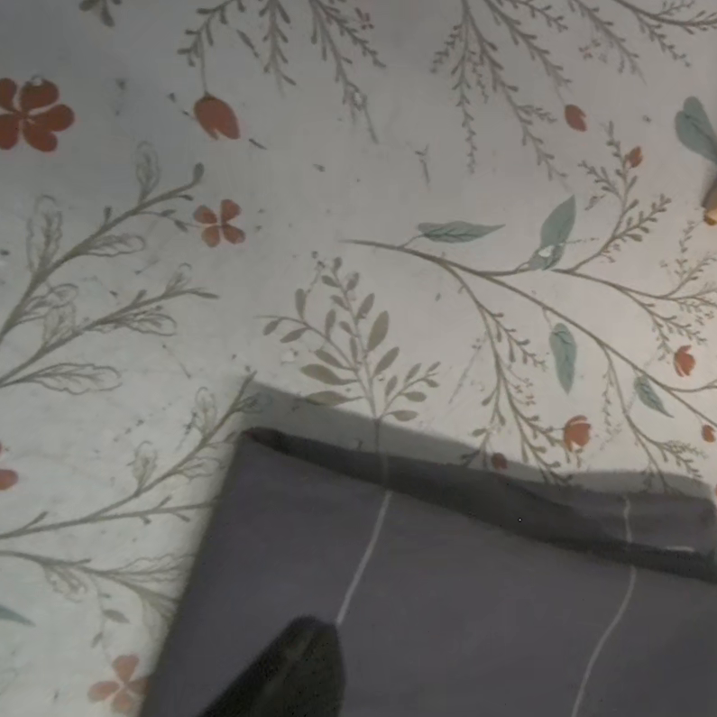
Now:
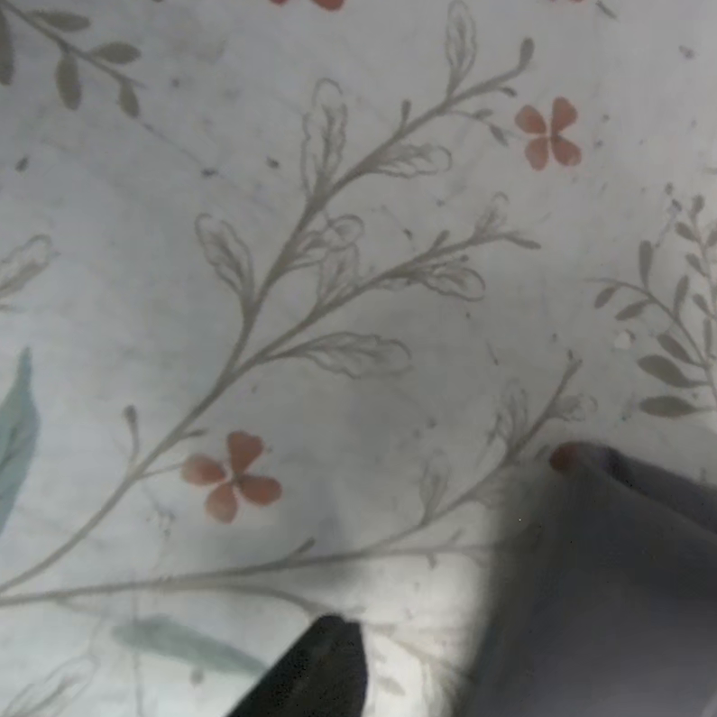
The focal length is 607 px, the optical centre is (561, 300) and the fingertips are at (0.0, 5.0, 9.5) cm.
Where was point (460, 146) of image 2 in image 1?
[151, 234]
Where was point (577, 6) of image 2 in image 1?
[235, 142]
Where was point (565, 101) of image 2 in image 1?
[231, 201]
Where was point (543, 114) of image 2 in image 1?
[214, 210]
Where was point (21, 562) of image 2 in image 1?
out of view
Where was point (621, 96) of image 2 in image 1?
[273, 196]
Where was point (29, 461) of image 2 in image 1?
out of view
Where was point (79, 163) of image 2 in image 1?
out of view
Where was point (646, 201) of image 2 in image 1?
[297, 263]
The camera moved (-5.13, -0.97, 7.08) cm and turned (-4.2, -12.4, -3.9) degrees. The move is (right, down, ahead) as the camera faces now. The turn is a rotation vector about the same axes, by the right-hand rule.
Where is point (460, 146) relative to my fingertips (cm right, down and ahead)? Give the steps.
Match in image 1: (151, 234)
Lens distortion: small
With the camera's turn undone = (151, 234) rotated by (4.2, 12.4, 3.9) degrees = (323, 177)
Shift in x = 323 - 460 = -137 px
Pixels from centre = 323 - 561 = -238 px
Depth = (focal length · move right - pixels from centre · move ahead) / shift = (607 · (-5.13) - (-238) · 7.08) / (-137) = (-3113.91 - (-1685.04)) / (-137) = -1428.87 / (-137) = 10.4 cm
Right of the camera = (x - centre x) · depth / focal length = (460 - 561) · 10.4 / 607 = -1.7 cm
Down from the camera = (y - centre y) · depth / focal length = (146 - 300) · 10.4 / 607 = -2.6 cm
Offset = (right, down, depth) - fingertips = (-1.7, -2.6, 10.4) - (0.0, 5.0, 9.5) = (-1.7, -7.6, 0.9) cm
Is that point where the fingertips would close? no
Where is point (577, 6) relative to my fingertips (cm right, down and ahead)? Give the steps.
Match in image 1: (235, 142)
Lens distortion: small
With the camera's turn undone = (235, 142) rotated by (4.2, 12.4, 3.9) degrees = (395, 93)
Shift in x = 395 - 577 = -182 px
Pixels from centre = 395 - 561 = -166 px
Depth = (focal length · move right - pixels from centre · move ahead) / shift = (607 · (-5.13) - (-166) · 7.08) / (-182) = (-3113.91 - (-1175.28)) / (-182) = -1938.63 / (-182) = 10.7 cm
Right of the camera ≈ 0.3 cm
Down from the camera ≈ -4.8 cm
Offset = (right, down, depth) - fingertips = (0.3, -4.8, 10.7) - (0.0, 5.0, 9.5) = (0.3, -9.8, 1.2) cm
Is that point where the fingertips would close? no
